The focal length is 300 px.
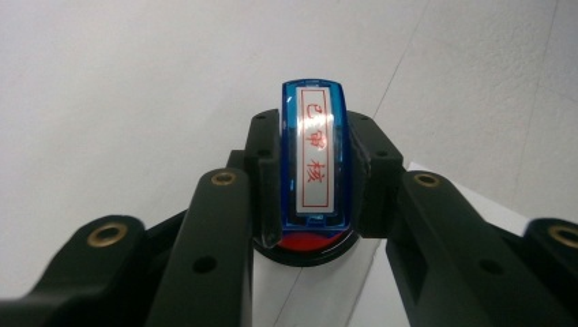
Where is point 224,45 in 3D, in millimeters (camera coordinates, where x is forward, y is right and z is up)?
(193, -42, 77)

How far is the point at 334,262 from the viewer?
147 mm

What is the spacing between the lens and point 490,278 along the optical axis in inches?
1.99

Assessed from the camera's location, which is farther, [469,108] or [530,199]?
[469,108]

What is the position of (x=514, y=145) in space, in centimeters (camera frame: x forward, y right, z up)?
(18.3, 14.1, 1.2)

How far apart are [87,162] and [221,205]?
0.13 m

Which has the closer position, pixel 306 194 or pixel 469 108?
pixel 306 194

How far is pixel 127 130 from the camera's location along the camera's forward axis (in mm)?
165

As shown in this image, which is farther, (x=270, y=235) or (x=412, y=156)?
(x=412, y=156)

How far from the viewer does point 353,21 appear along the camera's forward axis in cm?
21.1

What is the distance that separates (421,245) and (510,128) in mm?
170

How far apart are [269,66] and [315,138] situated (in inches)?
4.22

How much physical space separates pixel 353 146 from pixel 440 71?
0.471 feet

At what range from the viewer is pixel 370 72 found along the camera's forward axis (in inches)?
7.65

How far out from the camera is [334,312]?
0.454 feet

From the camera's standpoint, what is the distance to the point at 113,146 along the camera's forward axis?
161 millimetres

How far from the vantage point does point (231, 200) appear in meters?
0.07

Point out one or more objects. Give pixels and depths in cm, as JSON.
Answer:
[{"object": "stamp", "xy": [314, 154], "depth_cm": 9.9}]
